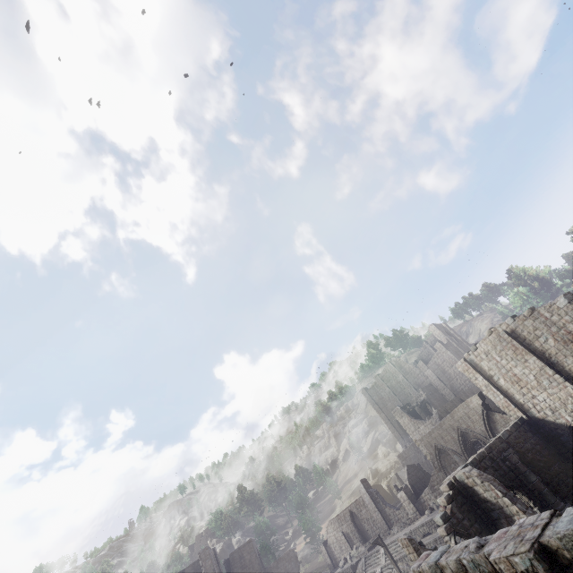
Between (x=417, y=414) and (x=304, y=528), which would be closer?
(x=417, y=414)

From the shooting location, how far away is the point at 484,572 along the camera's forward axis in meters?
6.96

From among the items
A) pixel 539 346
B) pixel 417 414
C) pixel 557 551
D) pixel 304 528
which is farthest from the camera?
pixel 304 528

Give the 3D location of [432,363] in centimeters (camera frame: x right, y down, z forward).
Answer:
(2641, 1397, 5169)

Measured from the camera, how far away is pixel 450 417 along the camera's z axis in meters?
30.1

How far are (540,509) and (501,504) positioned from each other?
16.0ft

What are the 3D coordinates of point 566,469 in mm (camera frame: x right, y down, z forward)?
(20859, 13650, 21359)

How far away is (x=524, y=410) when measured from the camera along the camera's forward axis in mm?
24250

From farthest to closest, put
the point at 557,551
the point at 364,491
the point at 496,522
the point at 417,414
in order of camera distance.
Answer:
1. the point at 417,414
2. the point at 364,491
3. the point at 496,522
4. the point at 557,551

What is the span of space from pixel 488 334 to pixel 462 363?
420 centimetres

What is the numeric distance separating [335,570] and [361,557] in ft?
25.4

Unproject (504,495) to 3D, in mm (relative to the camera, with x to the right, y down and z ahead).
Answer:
(12876, 12348, 16922)

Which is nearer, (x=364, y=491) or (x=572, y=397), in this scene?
(x=572, y=397)

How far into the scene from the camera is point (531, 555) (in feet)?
17.9

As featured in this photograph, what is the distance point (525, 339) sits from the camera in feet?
74.7

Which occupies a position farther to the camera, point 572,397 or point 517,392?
point 517,392

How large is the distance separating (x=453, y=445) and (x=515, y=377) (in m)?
11.1

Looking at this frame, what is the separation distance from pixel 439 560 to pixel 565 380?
2017cm

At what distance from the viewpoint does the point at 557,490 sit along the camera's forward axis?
66.2 feet

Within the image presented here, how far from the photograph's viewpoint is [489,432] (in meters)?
27.1

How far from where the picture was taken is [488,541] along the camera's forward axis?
719cm

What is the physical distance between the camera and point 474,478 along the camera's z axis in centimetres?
1838

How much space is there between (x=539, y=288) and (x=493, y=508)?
53069 millimetres
